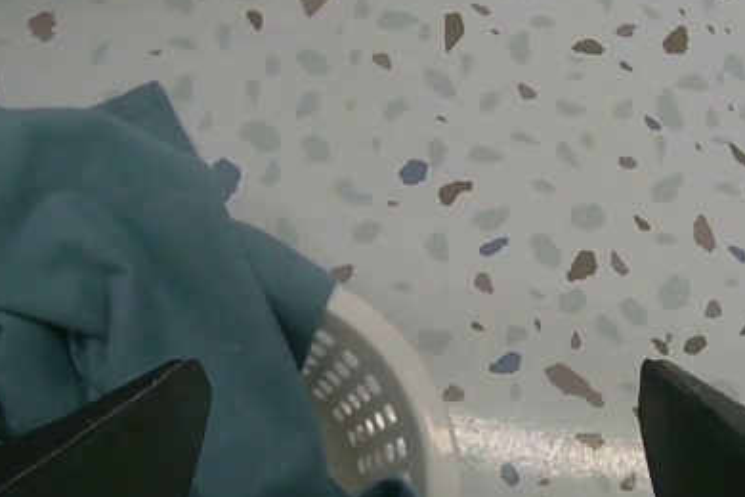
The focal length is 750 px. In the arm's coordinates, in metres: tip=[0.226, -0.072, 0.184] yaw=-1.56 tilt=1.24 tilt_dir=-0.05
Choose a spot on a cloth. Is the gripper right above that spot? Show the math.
Cloth: pixel (35, 257)
Going straight down, the gripper lands at: (354, 467)
Error right in the picture: about -0.102 m
Error up in the picture: about 0.048 m
Picture right, in the arm's axes = (cos(yaw), sin(yaw)) = (cos(-1.56), sin(-1.56)) = (0.011, -1.000)
Picture up, in the arm's axes = (-sin(yaw), cos(yaw)) = (1.000, 0.011)
Move = error right * picture right + error up * picture up = -0.102 * (0.011, -1.000) + 0.048 * (1.000, 0.011) = (0.047, 0.103) m
Target = tip + move = (0.226, -0.072) + (0.047, 0.103) = (0.273, 0.031) m
Length of the move = sqrt(0.047^2 + 0.103^2) = 0.113 m
Lined up (within 0.02 m)? 0.113 >= 0.02, so no
